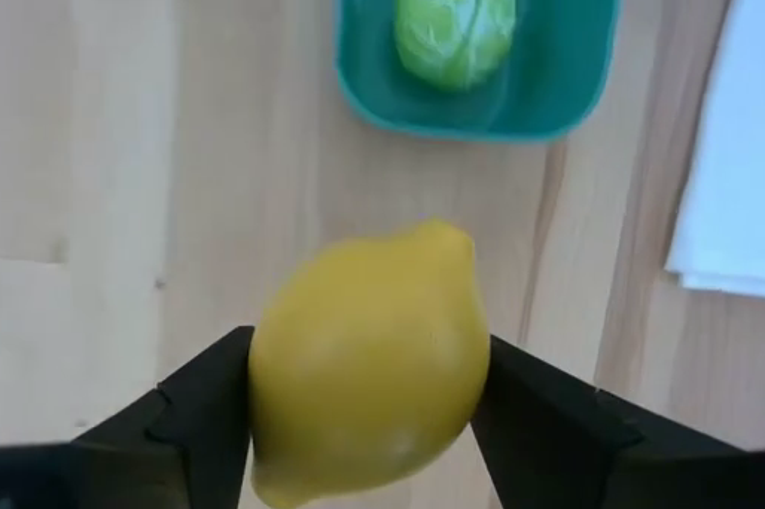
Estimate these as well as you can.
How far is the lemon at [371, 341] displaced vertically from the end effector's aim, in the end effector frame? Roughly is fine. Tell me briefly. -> Estimate: 2 centimetres up.
